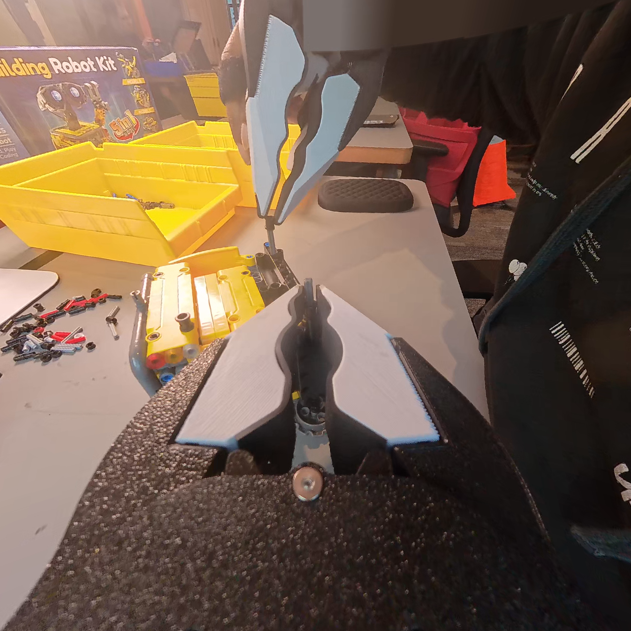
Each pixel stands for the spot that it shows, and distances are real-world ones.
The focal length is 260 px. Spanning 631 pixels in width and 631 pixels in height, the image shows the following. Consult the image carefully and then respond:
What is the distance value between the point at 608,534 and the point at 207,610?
19.4cm

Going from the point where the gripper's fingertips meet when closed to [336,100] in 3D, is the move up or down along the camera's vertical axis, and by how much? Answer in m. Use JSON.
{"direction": "up", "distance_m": 0.123}

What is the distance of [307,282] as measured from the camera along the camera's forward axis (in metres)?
0.136

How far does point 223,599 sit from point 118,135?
2.470ft

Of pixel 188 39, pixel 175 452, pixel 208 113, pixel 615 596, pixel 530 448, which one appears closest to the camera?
pixel 175 452

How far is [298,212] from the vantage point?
502mm

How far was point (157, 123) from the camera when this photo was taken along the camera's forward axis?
590 mm

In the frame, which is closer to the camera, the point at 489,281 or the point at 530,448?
the point at 530,448

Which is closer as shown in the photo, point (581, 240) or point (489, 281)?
point (581, 240)

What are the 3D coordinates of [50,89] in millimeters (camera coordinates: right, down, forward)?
(-441, -376, 441)

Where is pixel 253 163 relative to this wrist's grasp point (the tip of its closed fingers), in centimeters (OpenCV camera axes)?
(-3.9, -8.2, 1.4)

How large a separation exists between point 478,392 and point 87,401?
34.5 centimetres

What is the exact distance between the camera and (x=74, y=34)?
46.0 centimetres

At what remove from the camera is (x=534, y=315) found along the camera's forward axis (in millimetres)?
197

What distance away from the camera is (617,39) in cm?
16.9

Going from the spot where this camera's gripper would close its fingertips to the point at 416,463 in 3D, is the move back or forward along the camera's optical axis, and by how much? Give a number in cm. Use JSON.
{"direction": "back", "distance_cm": 9.3}

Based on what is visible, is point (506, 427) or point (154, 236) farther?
point (154, 236)

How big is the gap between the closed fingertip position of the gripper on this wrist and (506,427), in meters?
0.183

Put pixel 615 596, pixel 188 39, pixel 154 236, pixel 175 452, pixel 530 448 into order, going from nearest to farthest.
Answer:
pixel 175 452 → pixel 615 596 → pixel 530 448 → pixel 154 236 → pixel 188 39

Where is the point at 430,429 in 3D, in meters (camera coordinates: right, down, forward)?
(0.029, 0.029, 0.066)

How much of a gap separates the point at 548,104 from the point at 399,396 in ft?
1.101

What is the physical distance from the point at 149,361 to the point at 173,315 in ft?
0.093

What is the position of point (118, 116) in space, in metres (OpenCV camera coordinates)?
(-0.392, -0.397, 0.527)

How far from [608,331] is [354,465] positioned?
17.0 centimetres

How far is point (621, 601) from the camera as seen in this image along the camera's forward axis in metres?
0.131

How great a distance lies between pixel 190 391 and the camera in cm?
7.6

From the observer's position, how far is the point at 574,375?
6.48 inches
